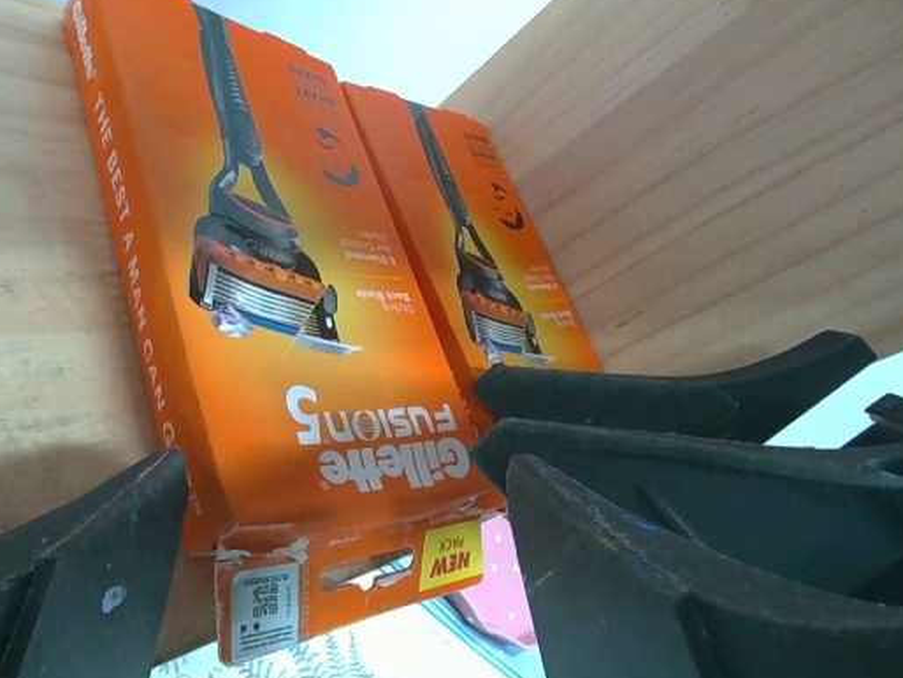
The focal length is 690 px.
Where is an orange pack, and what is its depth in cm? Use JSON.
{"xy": [301, 382], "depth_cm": 18.4}
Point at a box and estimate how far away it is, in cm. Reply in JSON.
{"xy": [499, 302], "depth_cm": 27.6}
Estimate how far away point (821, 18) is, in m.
0.243
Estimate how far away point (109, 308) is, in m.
0.180
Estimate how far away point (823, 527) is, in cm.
14.0
